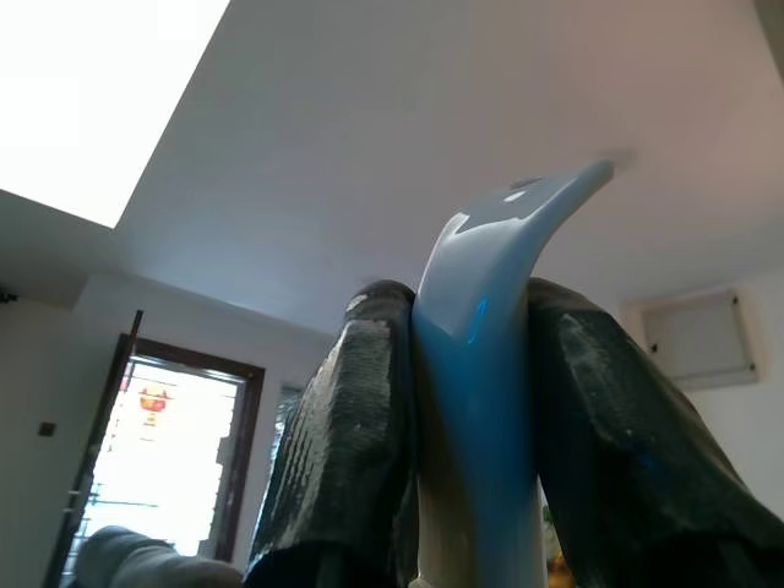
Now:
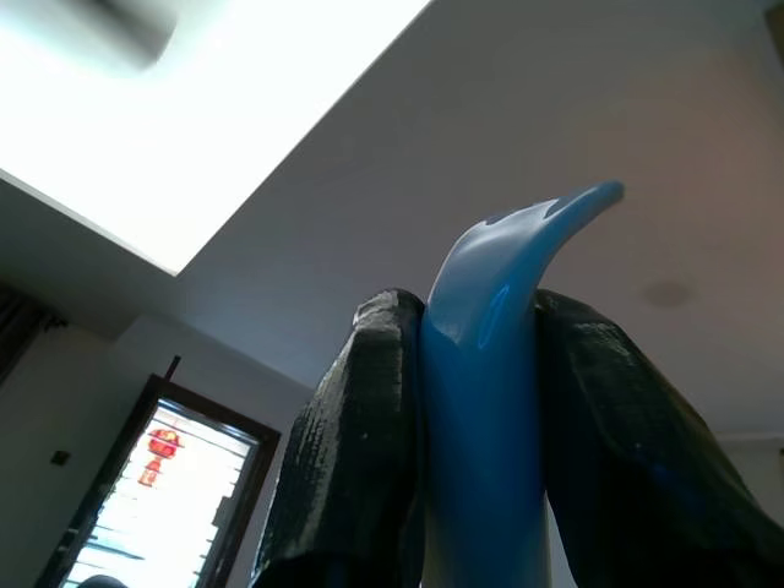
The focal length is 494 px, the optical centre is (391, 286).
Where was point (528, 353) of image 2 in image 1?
on the gripper
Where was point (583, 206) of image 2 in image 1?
on the gripper
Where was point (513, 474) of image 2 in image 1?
on the gripper
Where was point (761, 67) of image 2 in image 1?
out of view
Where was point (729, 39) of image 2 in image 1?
out of view
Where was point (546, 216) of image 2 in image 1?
on the gripper
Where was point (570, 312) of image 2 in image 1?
on the gripper
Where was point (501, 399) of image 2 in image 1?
on the gripper
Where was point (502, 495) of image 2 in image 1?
on the gripper
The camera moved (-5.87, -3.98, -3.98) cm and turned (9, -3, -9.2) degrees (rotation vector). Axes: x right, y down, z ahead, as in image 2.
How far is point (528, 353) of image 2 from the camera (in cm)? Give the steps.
Match in image 1: it moves with the camera, so can't triangulate
Depth by eye ≈ 7.5 cm
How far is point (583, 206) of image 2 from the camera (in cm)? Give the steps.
Match in image 1: it moves with the camera, so can't triangulate
Depth by eye ≈ 9.4 cm
